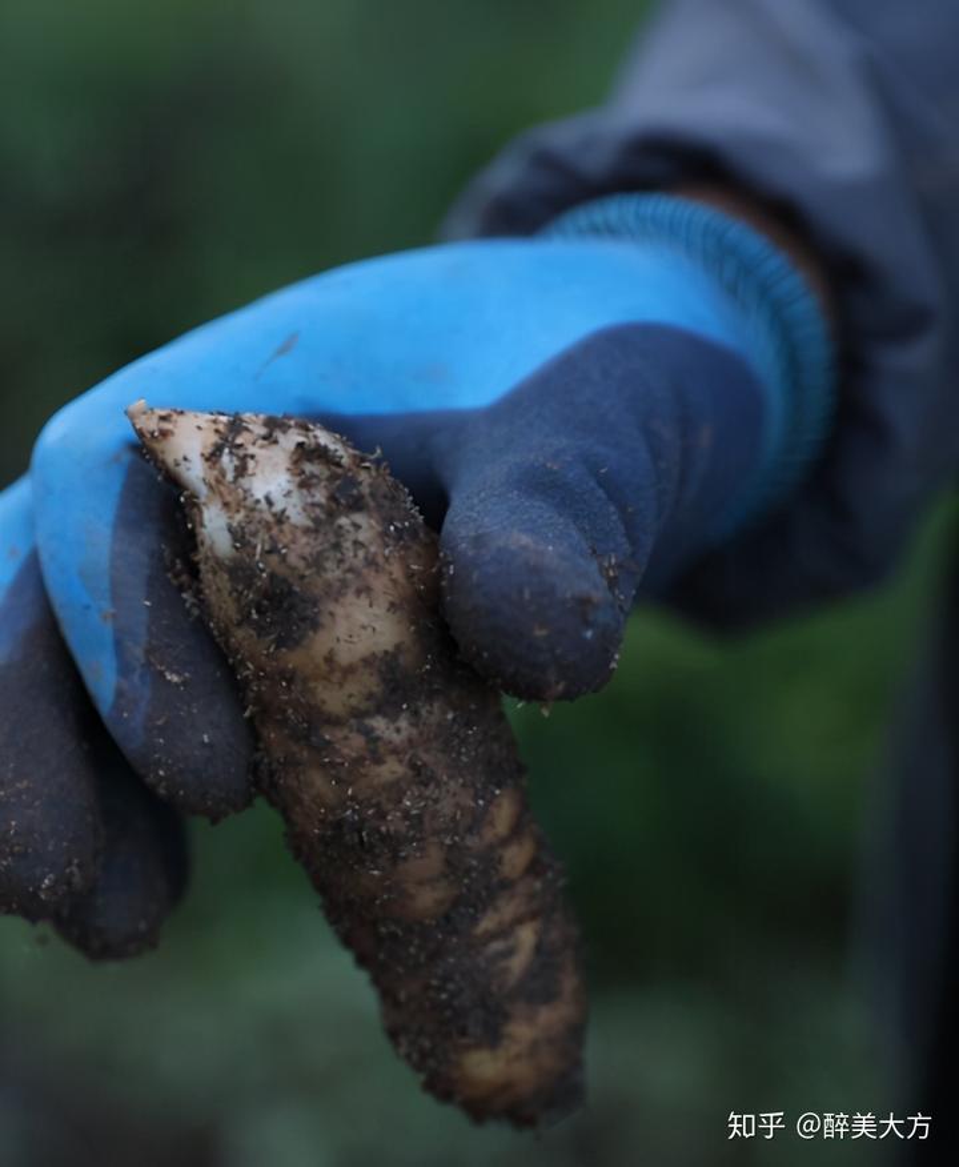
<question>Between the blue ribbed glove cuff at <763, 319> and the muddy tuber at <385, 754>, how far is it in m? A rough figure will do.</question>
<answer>0.14 m</answer>
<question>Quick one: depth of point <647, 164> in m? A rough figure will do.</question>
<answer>0.39 m</answer>
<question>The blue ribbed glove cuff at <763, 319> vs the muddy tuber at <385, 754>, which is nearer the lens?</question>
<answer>the muddy tuber</answer>
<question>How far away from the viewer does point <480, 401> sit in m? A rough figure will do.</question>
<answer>0.31 m</answer>
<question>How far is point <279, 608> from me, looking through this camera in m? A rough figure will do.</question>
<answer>0.27 m</answer>
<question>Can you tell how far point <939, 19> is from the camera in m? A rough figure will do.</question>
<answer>0.38 m</answer>
